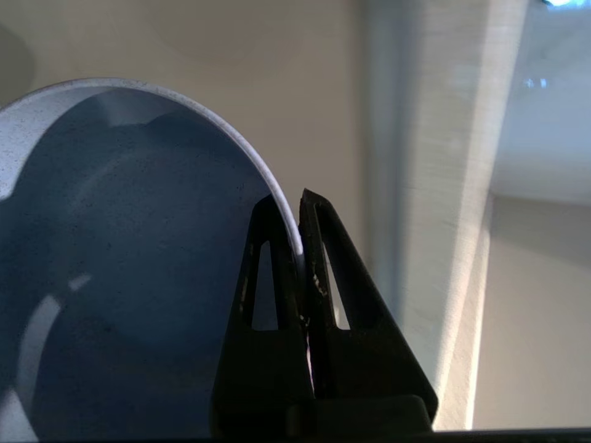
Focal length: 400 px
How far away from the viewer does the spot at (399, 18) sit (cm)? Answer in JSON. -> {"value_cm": 19.7}
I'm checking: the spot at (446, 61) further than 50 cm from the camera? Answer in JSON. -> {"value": false}
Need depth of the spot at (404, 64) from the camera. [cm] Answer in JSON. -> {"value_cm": 20.9}
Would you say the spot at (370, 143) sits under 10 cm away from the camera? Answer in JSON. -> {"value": false}
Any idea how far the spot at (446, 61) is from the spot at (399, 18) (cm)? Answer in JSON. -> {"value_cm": 3.1}
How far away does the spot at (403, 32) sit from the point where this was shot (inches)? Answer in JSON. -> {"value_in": 7.9}
